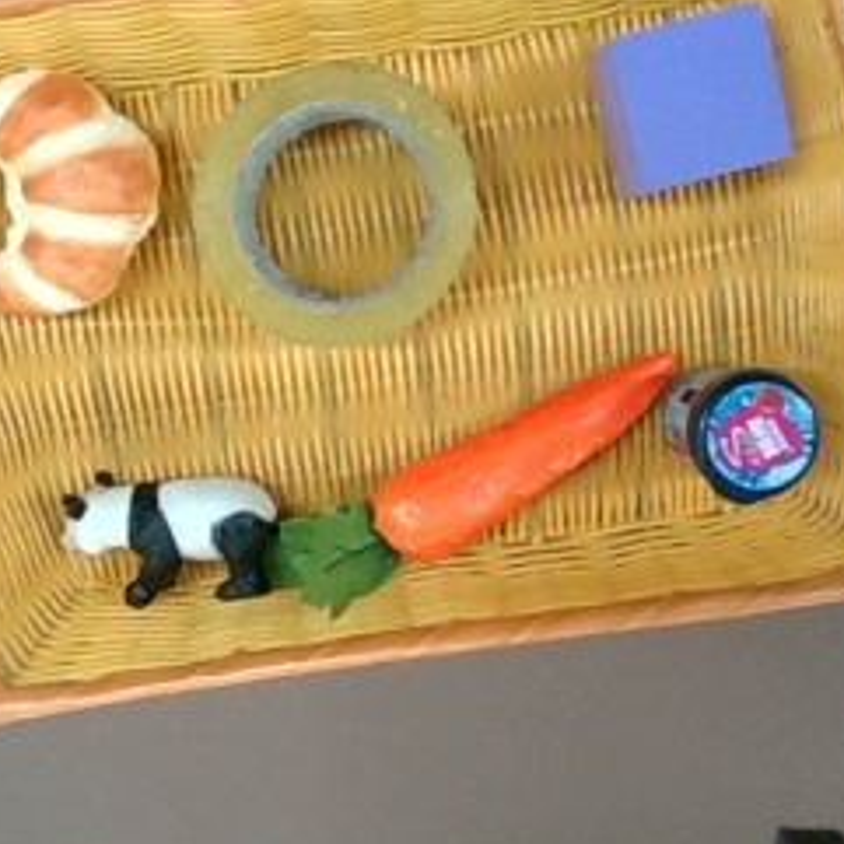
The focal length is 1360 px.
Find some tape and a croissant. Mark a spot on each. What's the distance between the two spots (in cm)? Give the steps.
Tape: at (313, 99), depth ≈ 52.9 cm
Croissant: at (78, 169), depth ≈ 53.1 cm
Offset across the image ≈ 9.6 cm
Depth offset = 53.1 − 52.9 = 0.2 cm
Distance = √(offset across the image² + depth offset²) = √(9.6² + 0.2²) = 9.6 cm
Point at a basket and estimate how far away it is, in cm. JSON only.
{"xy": [772, 267], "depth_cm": 58.1}
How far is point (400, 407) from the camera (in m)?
0.59
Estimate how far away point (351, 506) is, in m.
0.58
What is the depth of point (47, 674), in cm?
55.8
